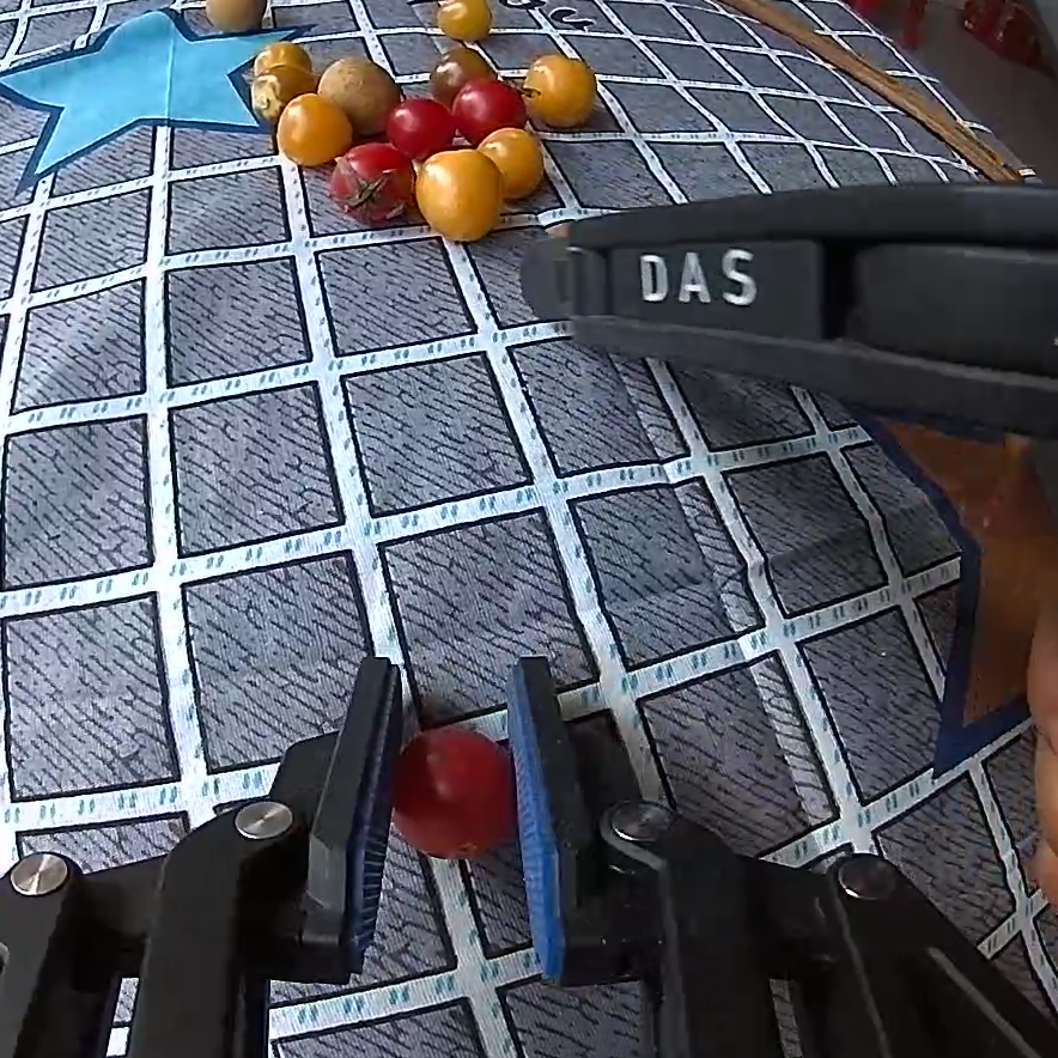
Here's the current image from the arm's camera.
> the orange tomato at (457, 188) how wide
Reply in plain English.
Roughly 22mm.
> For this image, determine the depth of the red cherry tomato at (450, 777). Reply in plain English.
Approximately 103mm.
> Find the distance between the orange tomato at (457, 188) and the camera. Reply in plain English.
I'd estimate 174mm.
